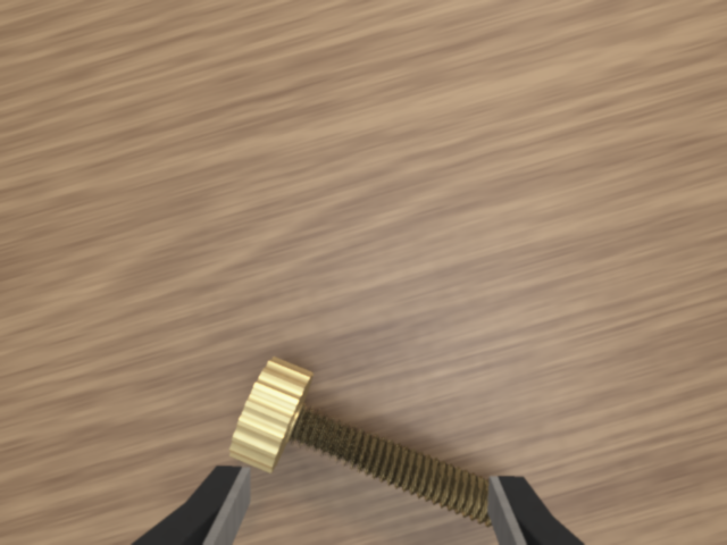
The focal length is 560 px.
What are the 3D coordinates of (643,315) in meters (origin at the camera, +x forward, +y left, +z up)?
(0.280, -0.140, -0.021)

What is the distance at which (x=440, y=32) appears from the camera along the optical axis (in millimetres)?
293

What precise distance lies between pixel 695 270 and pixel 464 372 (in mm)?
127

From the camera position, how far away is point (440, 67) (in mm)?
292

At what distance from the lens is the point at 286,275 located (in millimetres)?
286

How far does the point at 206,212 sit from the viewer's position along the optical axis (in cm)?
28.9

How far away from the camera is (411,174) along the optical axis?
28.8 cm

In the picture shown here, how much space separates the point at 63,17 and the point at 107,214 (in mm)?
109

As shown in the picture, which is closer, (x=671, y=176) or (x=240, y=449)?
(x=240, y=449)

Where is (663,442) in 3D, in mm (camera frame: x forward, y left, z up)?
(276, -148, -83)

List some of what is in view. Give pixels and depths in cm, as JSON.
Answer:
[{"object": "bolt", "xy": [369, 453], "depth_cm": 24.8}]

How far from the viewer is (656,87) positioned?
288 mm

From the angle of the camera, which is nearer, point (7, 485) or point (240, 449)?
point (240, 449)

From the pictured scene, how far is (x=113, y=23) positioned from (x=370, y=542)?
11.76 inches

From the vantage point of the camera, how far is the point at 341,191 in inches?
11.34

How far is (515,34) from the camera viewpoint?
0.292 meters

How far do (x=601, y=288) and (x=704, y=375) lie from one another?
0.214ft
